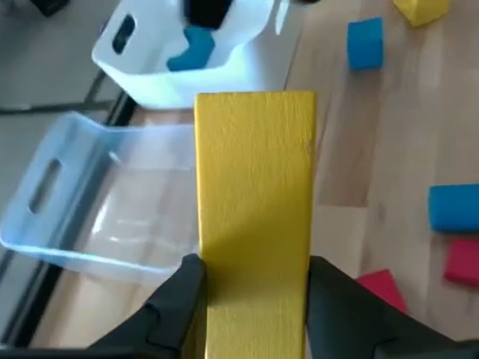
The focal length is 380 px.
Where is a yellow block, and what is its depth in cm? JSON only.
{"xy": [256, 134], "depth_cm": 9.4}
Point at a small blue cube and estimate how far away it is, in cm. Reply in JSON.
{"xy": [366, 29], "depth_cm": 33.3}
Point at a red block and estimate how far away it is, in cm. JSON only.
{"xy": [384, 285], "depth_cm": 24.3}
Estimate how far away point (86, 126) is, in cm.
36.6
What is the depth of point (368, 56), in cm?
34.1
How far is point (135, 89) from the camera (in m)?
0.411
